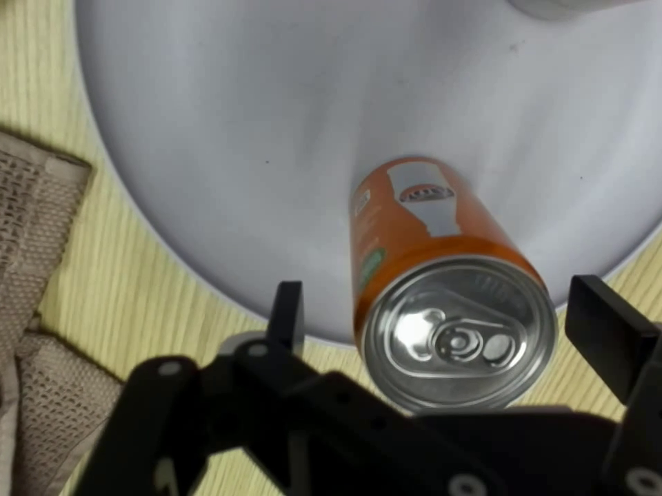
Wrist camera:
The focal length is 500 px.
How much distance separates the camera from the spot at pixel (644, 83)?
21.0 centimeters
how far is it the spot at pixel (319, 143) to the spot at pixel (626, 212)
14.3 centimeters
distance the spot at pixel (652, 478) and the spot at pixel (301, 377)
6.1 centimeters
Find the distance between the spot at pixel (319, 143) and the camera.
22.3 centimeters
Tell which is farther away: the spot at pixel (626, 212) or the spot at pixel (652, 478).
the spot at pixel (626, 212)
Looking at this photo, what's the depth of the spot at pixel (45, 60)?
21.5 centimeters
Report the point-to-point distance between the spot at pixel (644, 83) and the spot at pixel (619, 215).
5.8 centimeters
